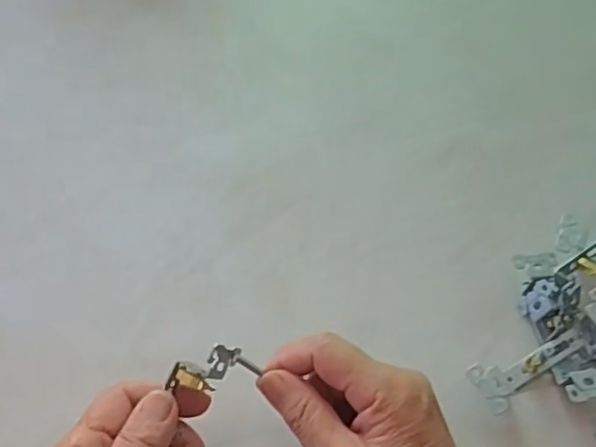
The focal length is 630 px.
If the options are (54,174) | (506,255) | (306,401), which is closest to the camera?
(306,401)

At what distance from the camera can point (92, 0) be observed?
62.4 centimetres

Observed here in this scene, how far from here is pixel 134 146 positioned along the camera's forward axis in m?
0.52

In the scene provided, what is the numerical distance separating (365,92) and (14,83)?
0.31 m

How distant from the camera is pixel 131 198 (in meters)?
0.49

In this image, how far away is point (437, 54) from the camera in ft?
1.86

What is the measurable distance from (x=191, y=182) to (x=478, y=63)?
0.28 m

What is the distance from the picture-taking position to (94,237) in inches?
18.59

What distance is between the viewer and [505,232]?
456 millimetres

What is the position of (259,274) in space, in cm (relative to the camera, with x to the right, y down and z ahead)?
(-2.8, 3.7, 45.5)

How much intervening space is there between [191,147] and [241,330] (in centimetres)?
16.6

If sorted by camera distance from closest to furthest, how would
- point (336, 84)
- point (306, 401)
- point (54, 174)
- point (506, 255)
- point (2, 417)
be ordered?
1. point (306, 401)
2. point (2, 417)
3. point (506, 255)
4. point (54, 174)
5. point (336, 84)

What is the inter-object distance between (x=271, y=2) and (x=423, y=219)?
28.2 centimetres

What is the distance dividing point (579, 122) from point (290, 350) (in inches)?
13.11

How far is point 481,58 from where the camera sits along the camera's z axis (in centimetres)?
56.4

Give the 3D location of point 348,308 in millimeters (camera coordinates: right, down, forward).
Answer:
(36, 60, 438)

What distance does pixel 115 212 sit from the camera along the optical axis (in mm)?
483

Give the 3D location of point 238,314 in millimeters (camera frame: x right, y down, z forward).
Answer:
(-41, 63, 440)

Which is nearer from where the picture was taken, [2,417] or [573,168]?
[2,417]

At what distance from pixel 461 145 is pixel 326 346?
254mm

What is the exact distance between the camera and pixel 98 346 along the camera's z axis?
42.5cm

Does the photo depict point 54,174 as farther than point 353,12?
No
